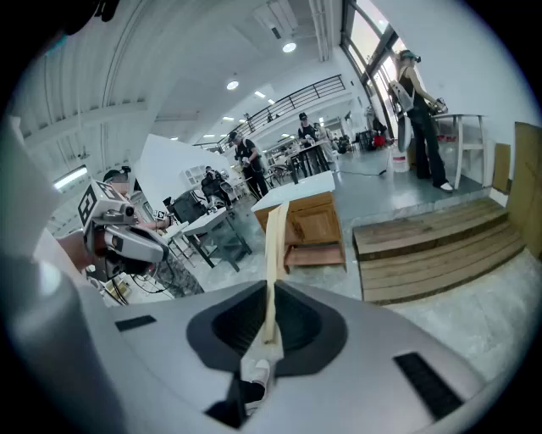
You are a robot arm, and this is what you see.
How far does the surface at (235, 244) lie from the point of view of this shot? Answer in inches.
About 77.0 in.
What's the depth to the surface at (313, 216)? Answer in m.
About 0.800 m.
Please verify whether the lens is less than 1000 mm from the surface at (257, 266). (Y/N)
N.
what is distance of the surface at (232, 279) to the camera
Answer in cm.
About 154.1 cm.
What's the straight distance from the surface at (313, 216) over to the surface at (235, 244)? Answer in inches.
About 59.0 in.
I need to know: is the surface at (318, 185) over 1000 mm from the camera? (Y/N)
N.
